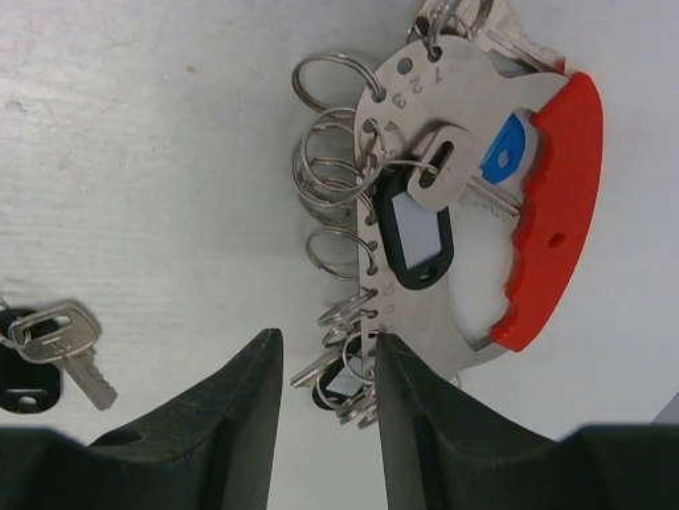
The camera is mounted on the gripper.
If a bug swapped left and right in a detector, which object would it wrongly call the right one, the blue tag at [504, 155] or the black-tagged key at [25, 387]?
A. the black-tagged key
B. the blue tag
A

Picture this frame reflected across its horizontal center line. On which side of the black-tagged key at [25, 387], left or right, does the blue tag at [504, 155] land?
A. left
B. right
B

